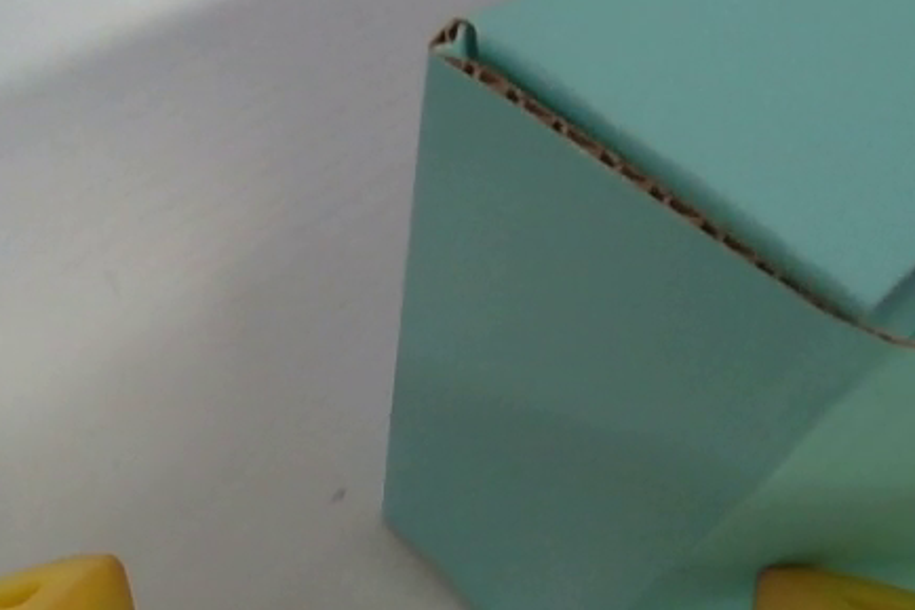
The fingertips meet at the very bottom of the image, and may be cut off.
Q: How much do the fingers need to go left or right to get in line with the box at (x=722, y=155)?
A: right by 1.9 cm
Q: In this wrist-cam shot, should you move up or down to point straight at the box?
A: up
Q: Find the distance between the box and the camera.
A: approximately 6.3 cm
